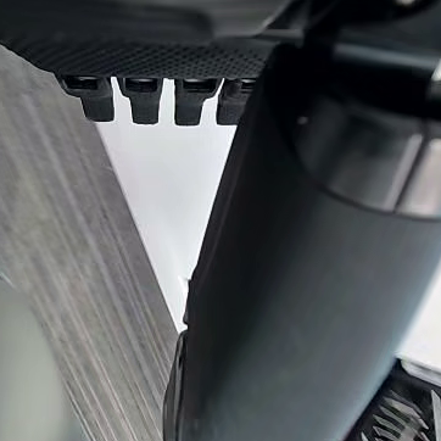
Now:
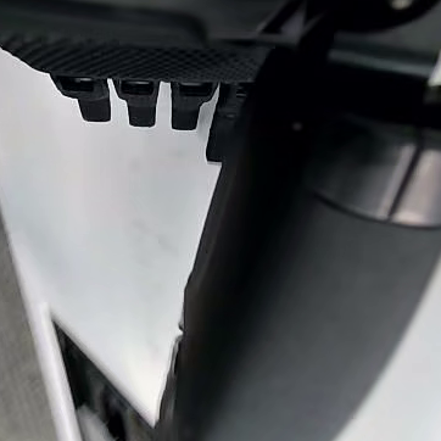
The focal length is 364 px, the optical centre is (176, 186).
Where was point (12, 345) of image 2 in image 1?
[154, 328]
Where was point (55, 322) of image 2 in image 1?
hidden
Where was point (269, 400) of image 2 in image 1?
on the gripper
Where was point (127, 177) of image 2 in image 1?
hidden
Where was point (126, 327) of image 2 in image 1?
hidden
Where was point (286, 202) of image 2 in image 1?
on the gripper
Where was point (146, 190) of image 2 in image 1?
hidden
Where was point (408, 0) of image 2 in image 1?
on the gripper
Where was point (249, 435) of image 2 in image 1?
on the gripper
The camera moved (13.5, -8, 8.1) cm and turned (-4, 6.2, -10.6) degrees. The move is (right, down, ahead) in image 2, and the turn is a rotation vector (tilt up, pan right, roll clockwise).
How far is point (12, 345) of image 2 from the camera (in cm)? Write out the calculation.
Same point in image 1: (154, 328)
Lens distortion: small
Without the rotation = (154, 328) rotated by (4, -6.2, 10.6) degrees = (92, 292)
Disparity in x = 92 - 12 = 80 px
Pixels from centre = 92 - 176 = -84 px
Depth = (focal length · move right - pixels from centre · move ahead) / disparity = (364 · 13.5 - (-84) · 8.1) / 80 = (4914 - (-680.4)) / 80 = 5594.4 / 80 = 69.9 cm
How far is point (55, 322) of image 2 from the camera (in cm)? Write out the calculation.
Same point in image 1: hidden, so can't triangulate
Depth ≈ 61.0 cm
